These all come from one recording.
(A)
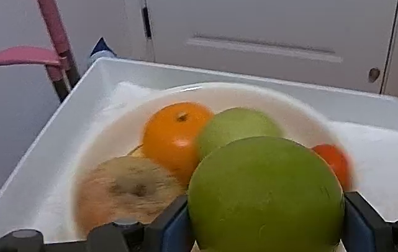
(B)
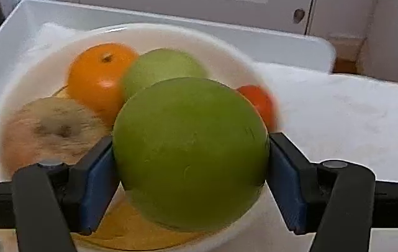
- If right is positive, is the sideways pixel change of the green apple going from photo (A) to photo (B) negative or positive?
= negative
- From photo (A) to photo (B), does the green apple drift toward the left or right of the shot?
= left
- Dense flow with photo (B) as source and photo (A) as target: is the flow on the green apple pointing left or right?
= right
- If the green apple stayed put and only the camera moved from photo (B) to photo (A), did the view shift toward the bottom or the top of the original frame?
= the top
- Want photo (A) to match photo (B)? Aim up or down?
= down
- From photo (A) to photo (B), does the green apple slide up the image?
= yes
